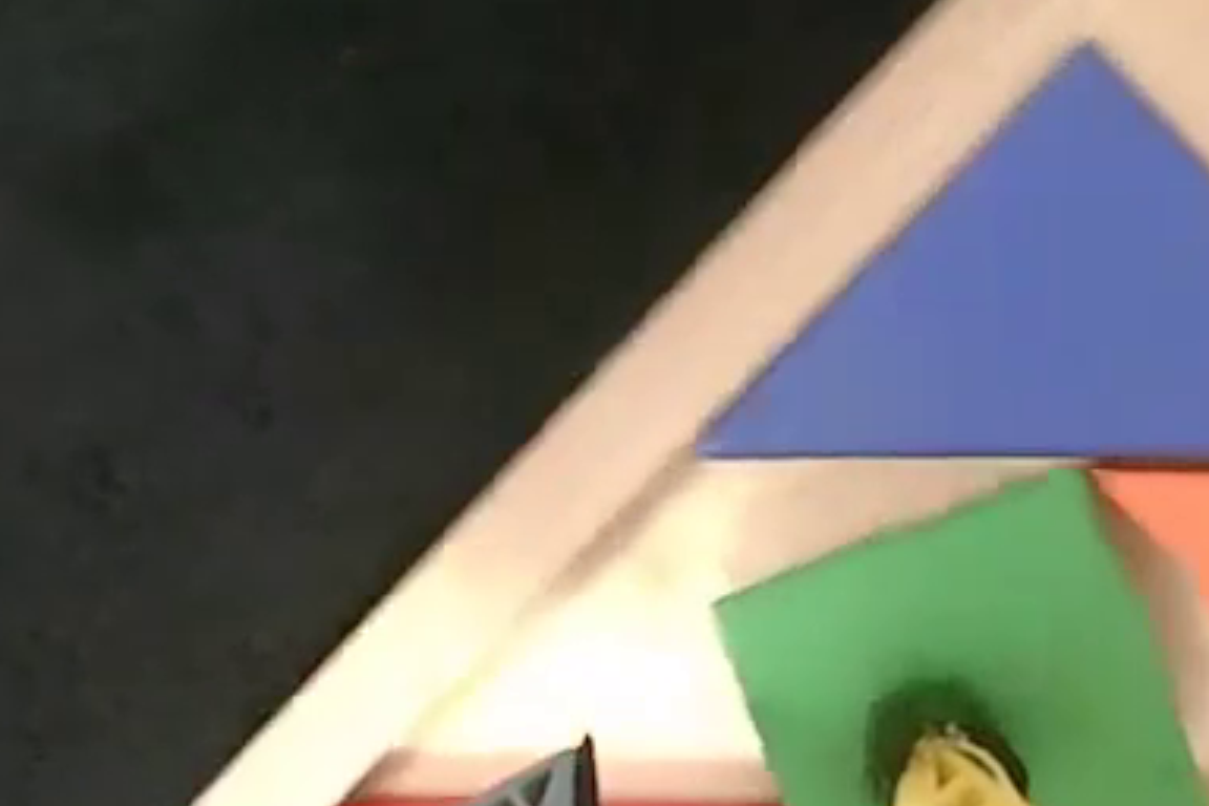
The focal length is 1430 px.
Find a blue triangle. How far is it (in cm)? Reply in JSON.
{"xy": [1084, 303], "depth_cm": 11.8}
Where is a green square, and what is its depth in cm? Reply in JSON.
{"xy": [999, 596], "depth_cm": 12.2}
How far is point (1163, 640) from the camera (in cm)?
12.7
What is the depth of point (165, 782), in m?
0.140
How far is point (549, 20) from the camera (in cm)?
11.8
